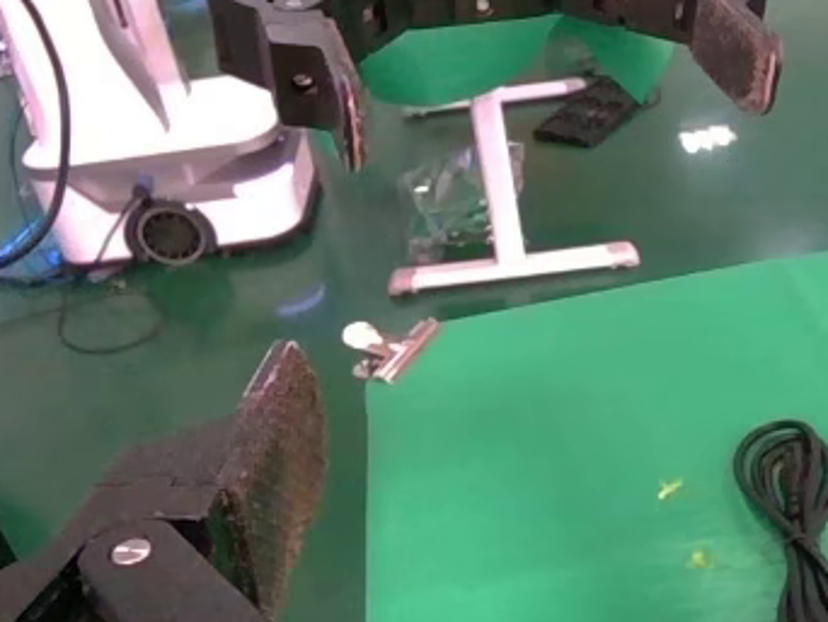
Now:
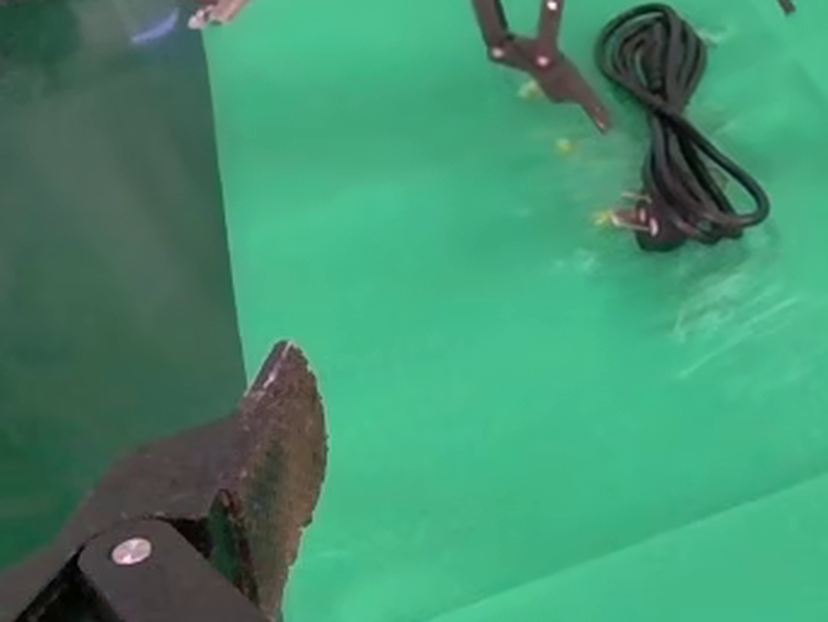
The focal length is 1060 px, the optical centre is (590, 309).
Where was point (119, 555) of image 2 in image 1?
on the gripper
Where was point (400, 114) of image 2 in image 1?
[543, 504]
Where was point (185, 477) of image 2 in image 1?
on the gripper
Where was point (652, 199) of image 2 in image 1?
out of view
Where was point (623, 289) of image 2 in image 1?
out of view
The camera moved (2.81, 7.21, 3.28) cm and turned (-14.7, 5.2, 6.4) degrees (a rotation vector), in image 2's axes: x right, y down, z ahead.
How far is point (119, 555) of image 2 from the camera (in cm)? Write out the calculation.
Same point in image 1: it moves with the camera, so can't triangulate
Depth by eye ≈ 9.9 cm
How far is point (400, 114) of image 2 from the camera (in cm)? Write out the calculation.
Same point in image 1: (543, 504)
Lens distortion: small
Corrected for the turn = (543, 504) rotated by (14.7, -5.2, -6.4) degrees = (454, 240)
Parallax in y = 240 - 114 = 126 px
Pixels from centre = 240 - 309 = -69 px
Depth = (focal length · move down - pixels from centre · move ahead) / parallax = (1060 · 7.21 - (-69) · 3.28) / 126 = (7642.6 - (-226.32)) / 126 = 7868.92 / 126 = 62.5 cm
